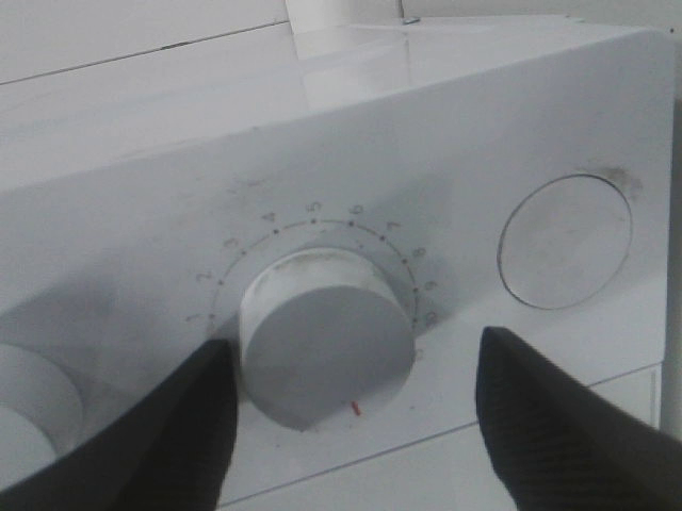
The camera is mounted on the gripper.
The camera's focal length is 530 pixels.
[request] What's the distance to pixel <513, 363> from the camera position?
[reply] 10.6 centimetres.
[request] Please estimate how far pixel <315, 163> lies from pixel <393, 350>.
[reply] 4.3 centimetres.
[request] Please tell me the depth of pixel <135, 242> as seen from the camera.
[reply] 11.0 centimetres.
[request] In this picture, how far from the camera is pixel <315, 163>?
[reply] 11.1 centimetres.
